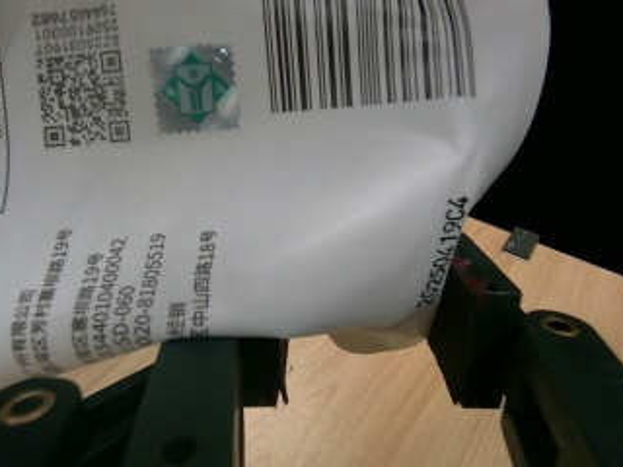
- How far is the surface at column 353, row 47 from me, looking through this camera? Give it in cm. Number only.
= 6.5
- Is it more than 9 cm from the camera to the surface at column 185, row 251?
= no
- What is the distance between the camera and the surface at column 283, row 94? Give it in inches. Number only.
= 2.7
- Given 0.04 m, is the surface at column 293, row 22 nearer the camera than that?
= no
